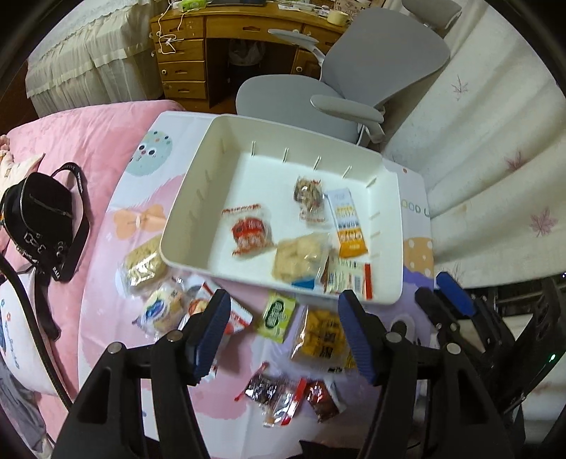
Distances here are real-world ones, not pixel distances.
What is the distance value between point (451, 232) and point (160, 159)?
0.60 metres

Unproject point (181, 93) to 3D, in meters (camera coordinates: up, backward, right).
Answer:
(0.954, -1.074, -0.656)

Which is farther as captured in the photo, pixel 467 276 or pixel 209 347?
pixel 467 276

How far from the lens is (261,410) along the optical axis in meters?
0.26

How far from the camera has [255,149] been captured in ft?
1.21

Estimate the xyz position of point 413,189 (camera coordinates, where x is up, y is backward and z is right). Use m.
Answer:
(0.117, -0.436, 0.308)

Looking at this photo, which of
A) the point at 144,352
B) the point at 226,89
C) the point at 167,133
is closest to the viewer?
the point at 144,352

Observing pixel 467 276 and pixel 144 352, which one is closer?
pixel 144 352

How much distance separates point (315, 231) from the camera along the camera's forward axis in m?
0.35

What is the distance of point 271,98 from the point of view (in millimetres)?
718

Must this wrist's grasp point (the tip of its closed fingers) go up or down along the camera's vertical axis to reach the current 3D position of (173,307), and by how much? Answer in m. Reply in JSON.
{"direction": "down", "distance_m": 0.055}

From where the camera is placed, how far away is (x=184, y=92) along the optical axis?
106.7 centimetres

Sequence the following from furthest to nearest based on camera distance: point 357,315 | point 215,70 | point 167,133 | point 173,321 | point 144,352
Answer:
point 215,70
point 167,133
point 173,321
point 357,315
point 144,352

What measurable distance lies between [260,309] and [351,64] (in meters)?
0.86

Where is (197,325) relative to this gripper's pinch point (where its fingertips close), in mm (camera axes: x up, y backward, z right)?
(-4, 43, -38)

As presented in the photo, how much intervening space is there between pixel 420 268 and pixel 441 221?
0.392 feet

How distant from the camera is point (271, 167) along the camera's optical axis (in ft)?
1.25

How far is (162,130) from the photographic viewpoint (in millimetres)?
374

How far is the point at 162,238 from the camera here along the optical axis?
0.23m

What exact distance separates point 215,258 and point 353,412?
13.85 inches

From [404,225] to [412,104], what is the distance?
1.316ft

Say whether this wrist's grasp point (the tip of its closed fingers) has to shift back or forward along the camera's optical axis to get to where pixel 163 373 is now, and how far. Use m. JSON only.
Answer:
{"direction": "back", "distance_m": 0.072}

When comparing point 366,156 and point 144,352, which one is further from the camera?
point 366,156

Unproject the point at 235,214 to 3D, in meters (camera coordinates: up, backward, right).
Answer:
(0.040, -0.342, -0.074)

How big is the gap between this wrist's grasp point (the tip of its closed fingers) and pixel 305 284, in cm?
16.6

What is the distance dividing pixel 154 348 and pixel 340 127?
0.84m

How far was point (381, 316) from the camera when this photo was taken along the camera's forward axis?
0.33 m
